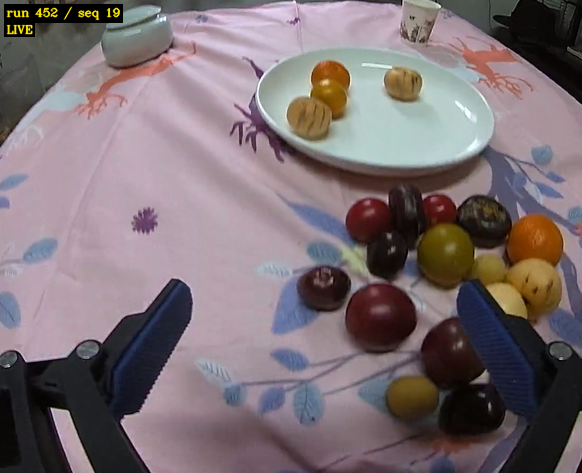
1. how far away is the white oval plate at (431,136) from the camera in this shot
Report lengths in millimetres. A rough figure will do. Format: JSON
{"result_mm": 300}
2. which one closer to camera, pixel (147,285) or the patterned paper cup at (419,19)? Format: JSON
{"result": "pixel (147,285)"}
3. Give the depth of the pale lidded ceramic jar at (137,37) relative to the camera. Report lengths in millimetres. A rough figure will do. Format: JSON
{"result_mm": 432}
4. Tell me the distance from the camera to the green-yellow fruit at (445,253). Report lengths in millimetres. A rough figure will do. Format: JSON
{"result_mm": 187}
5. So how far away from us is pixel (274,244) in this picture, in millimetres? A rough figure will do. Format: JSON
{"result_mm": 235}
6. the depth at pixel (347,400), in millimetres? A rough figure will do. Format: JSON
{"result_mm": 164}
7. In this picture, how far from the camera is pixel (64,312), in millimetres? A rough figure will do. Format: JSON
{"result_mm": 198}
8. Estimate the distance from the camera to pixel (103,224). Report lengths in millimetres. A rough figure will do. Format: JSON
{"result_mm": 249}
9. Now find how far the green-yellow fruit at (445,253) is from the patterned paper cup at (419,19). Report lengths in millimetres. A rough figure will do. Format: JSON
{"result_mm": 454}
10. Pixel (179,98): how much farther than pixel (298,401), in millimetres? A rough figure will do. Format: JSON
{"result_mm": 207}
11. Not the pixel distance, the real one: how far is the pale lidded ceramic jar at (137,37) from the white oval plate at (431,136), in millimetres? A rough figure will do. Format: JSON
{"result_mm": 481}
